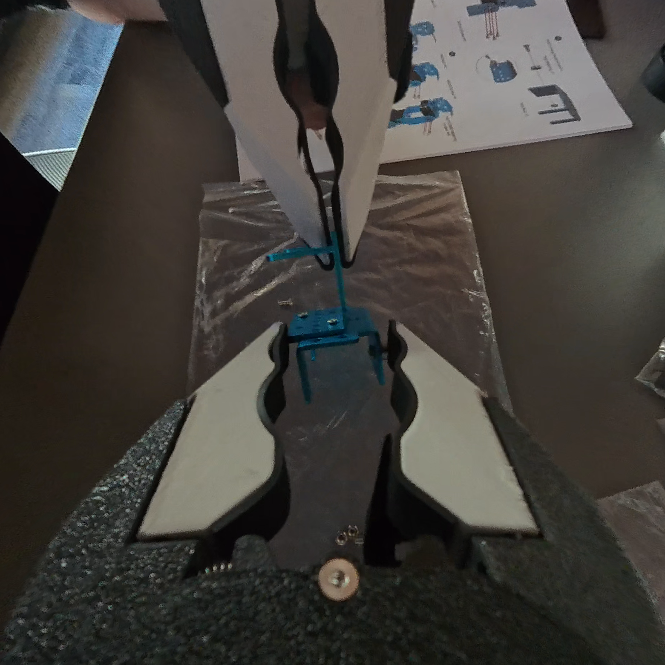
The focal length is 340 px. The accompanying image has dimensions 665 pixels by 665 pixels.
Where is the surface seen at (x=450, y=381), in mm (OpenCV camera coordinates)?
(34, 15, 97)

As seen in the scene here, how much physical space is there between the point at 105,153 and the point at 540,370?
0.327 metres

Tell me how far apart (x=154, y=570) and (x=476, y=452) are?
66 mm

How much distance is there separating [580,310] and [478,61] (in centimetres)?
22.4

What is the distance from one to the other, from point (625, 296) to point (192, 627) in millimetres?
259

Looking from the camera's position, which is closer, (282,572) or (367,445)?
(282,572)

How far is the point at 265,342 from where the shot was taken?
0.387 feet

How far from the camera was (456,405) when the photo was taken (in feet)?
0.287

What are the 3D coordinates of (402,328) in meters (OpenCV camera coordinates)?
(0.026, -0.001, 0.128)

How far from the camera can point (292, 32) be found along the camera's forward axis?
15.6 centimetres

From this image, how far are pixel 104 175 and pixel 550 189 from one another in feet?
1.012

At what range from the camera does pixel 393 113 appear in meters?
0.272

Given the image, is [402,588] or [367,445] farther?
[367,445]

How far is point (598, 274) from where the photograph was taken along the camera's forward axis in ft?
0.688

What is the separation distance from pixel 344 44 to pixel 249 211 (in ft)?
0.422

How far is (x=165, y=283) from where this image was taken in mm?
219

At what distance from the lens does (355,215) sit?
13.4 centimetres

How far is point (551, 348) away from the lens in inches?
7.55

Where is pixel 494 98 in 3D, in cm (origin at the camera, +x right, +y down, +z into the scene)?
(12.4, -17.6, 27.4)

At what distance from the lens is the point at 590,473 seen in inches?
6.45
